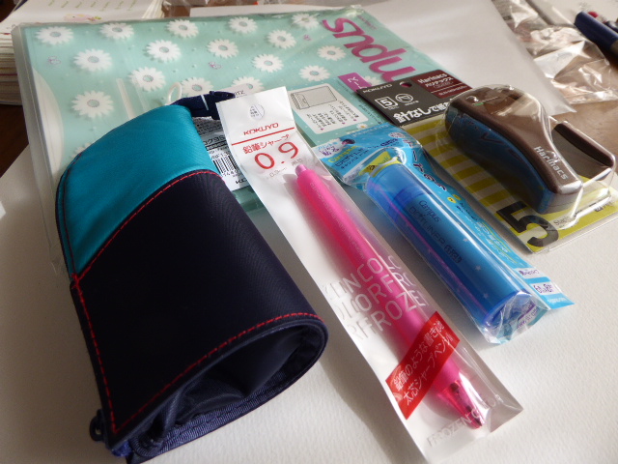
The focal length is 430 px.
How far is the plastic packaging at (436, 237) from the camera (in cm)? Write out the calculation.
Edge pixels: (346, 134), (532, 325)
Physical size ≈ 14.5 cm
Apparent size = √((532 - 346)² + (325 - 134)²) = 267 px
Distance from the camera = focal length × physical size / apparent size = 430 × 14.5 / 267 = 23.4 cm
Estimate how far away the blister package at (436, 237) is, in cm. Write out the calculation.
Edge pixels: (349, 135), (534, 324)
Physical size ≈ 14.4 cm
Apparent size = √((534 - 349)² + (324 - 135)²) = 264 px
Distance from the camera = focal length × physical size / apparent size = 430 × 14.4 / 264 = 23.5 cm
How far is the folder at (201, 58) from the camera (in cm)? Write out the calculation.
Edge pixels: (43, 210), (436, 63)
Physical size ≈ 30.2 cm
Apparent size = √((436 - 43)² + (210 - 63)²) = 420 px
Distance from the camera = focal length × physical size / apparent size = 430 × 30.2 / 420 = 30.9 cm
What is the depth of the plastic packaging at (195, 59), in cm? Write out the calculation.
Edge pixels: (29, 142), (435, 62)
Physical size ≈ 29.9 cm
Apparent size = √((435 - 29)² + (142 - 62)²) = 414 px
Distance from the camera = focal length × physical size / apparent size = 430 × 29.9 / 414 = 31.1 cm
